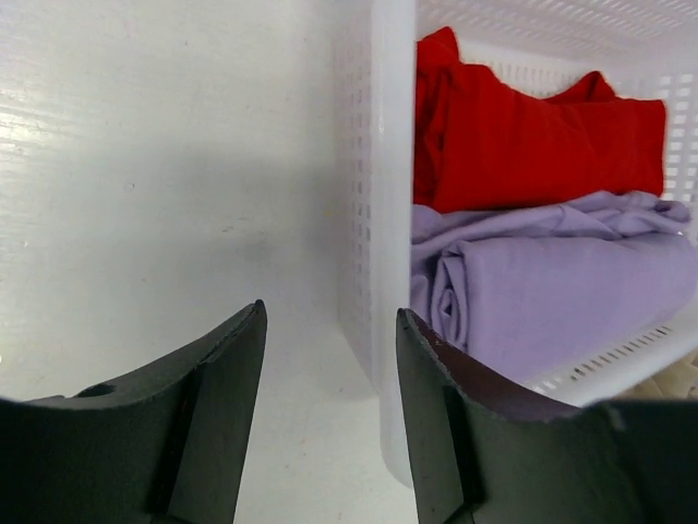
### How far forward, along the gripper's axis, is the cloth located at (531, 288) from the tips of the jaws?
5.4 cm

### What lateral correction lines the TCP up with the cloth located at (531, 288)?
right: 10.3 cm

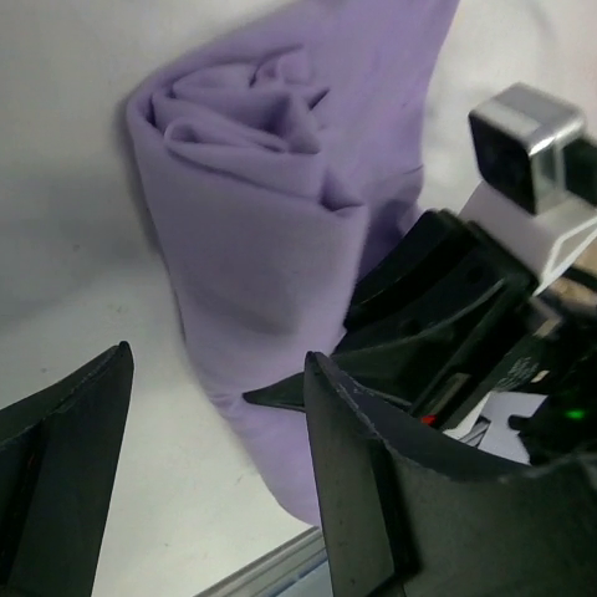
### How far forward, along the gripper's axis, is the lavender purple soft-cloth t-shirt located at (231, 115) from the tips of the jaws?
7.6 cm

### What lateral correction lines the TCP up with the lavender purple soft-cloth t-shirt?
right: 0.3 cm

